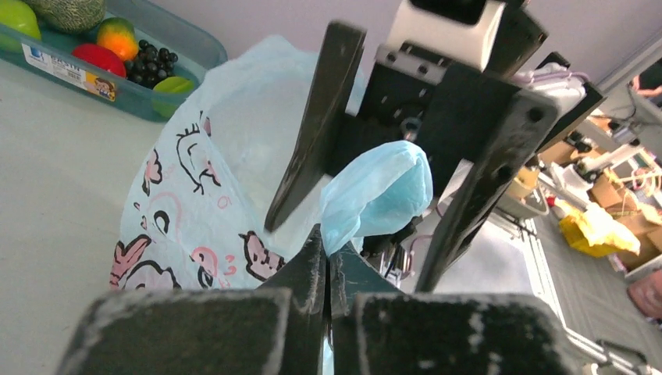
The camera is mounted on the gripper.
depth of the surface at (619,264)

2.98 metres

Can you see whether the surface at (601,240) or the bunched handle strip at (379,191) is farther from the camera?

the surface at (601,240)

how far is the bunched handle strip at (379,191) from the surface at (460,45) in real life

0.13 metres

Distance of the surface at (601,240) relative to the surface at (566,251)?

0.26 metres

How far away does the surface at (566,251) sit from the point where this was shot?

2.70 metres

Need depth of the surface at (571,276) from the camera.

2.49 metres

